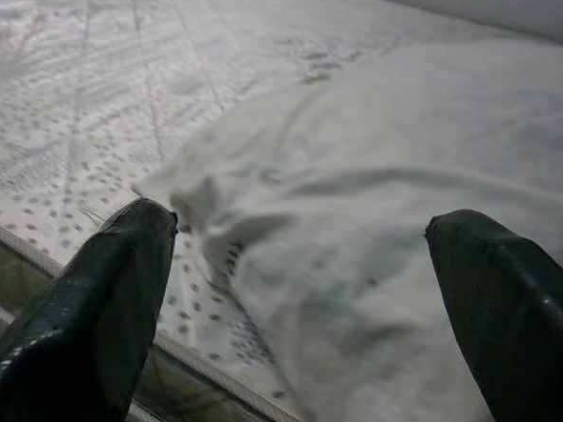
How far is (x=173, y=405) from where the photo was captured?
28.6 cm

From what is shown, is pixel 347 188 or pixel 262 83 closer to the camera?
pixel 347 188

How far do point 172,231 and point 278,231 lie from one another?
0.146 metres

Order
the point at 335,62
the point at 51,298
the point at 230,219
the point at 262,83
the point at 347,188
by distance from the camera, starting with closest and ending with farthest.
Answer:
the point at 51,298 → the point at 347,188 → the point at 230,219 → the point at 262,83 → the point at 335,62

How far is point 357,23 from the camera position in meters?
0.995

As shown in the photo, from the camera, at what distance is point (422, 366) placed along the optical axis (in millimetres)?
184

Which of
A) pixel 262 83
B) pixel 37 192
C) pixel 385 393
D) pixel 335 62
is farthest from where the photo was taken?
pixel 335 62

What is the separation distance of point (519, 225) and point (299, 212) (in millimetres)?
120

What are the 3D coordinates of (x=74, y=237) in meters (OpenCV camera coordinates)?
(-0.182, 0.024, 0.340)

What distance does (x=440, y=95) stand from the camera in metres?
0.295

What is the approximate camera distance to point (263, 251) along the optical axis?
0.252m

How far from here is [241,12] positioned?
0.924 meters

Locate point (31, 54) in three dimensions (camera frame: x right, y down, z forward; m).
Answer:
(-0.389, -0.244, 0.595)

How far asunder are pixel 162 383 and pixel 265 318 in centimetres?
10.0

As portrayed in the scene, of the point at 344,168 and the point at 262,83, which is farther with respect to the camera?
the point at 262,83

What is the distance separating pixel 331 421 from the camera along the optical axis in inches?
8.52

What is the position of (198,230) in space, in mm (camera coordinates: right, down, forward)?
(-77, 18, 362)

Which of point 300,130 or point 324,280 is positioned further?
point 300,130

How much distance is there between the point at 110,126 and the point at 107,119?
0.055 ft

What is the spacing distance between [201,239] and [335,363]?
18.7 centimetres

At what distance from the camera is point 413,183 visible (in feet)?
0.752

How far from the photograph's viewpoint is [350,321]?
0.206m

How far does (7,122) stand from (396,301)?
481mm
